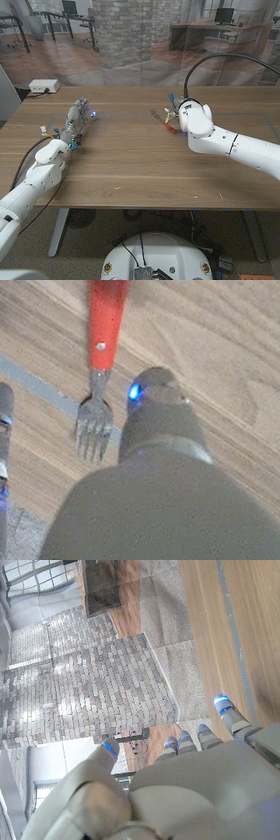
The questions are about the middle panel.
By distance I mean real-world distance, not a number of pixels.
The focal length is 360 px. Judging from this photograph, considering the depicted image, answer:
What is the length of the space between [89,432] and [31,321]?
0.11 m

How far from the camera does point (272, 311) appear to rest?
0.643ft

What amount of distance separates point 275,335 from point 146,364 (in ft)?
0.20

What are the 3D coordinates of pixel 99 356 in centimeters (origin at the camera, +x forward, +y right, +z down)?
(21.1, -2.3, -3.3)

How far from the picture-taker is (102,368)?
0.22 metres

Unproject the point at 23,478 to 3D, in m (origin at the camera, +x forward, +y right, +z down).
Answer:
(0.405, -0.130, 0.062)

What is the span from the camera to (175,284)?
0.19 meters

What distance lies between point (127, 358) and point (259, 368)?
0.06 m

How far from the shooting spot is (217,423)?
26.4 centimetres

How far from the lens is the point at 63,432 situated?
1.009ft

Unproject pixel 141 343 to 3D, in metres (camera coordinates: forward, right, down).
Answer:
(0.219, -0.001, -0.039)

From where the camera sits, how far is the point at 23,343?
228 mm

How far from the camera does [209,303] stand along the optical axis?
0.640 feet

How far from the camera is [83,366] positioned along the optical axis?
9.39 inches

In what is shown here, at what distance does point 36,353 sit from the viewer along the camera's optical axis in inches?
9.22

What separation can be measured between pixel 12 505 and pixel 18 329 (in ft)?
1.18
